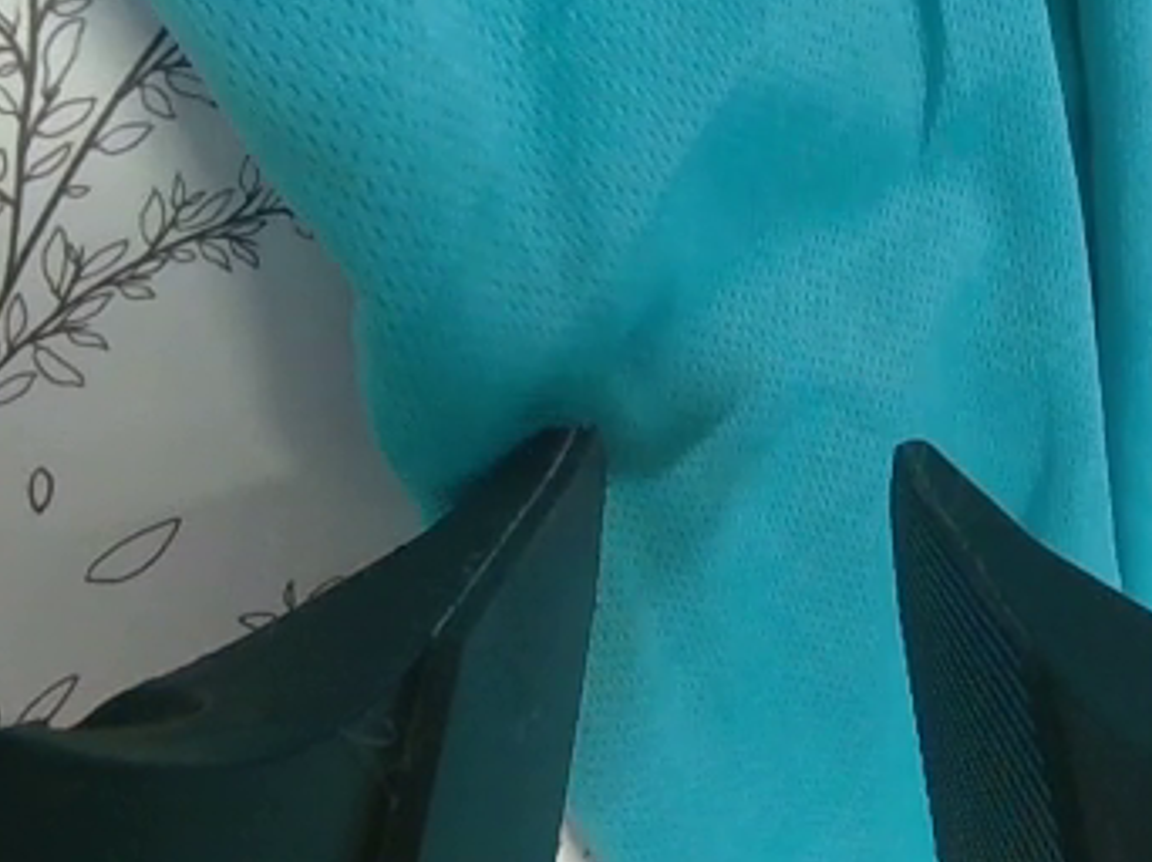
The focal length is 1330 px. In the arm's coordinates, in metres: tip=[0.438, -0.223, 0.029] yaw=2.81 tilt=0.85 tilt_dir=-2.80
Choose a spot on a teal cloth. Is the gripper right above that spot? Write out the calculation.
Teal cloth: pixel (803, 159)
Where the gripper would land: (675, 429)
Offset right in the image ≈ 0.018 m
Offset up in the image ≈ 0.030 m
Image right, in the arm's axes = (cos(yaw), sin(yaw)) = (cos(2.81), sin(2.81)) = (-0.946, 0.326)
Image up, in the arm's axes = (-sin(yaw), cos(yaw)) = (-0.326, -0.946)
Move = offset right × image right + offset up × image up = 0.018 × (-0.946, 0.326) + 0.030 × (-0.326, -0.946) = (-0.027, -0.023) m
Goal = tip + move = (0.438, -0.223) + (-0.027, -0.023) = (0.411, -0.246) m
Length of the move = √((-0.027)² + (-0.023)²) = 0.035 m
Lined up (within 0.02 m)? 0.035 ≥ 0.02, so no
